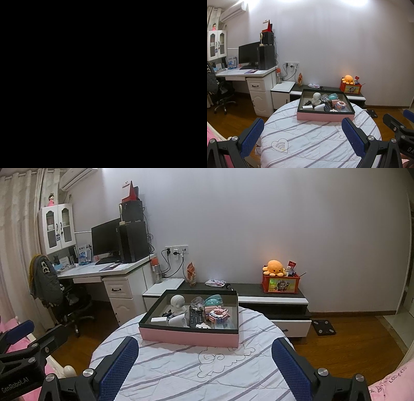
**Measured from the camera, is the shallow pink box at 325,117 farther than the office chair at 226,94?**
No.

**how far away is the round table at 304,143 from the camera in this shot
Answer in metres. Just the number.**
0.30

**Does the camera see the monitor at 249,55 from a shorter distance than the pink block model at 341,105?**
No.

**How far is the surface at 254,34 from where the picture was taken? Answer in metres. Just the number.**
1.38

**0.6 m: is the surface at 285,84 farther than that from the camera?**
Yes.

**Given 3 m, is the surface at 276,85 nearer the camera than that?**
Yes.

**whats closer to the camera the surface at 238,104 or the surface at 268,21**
surface at 268,21

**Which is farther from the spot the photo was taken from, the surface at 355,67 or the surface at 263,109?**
surface at 355,67

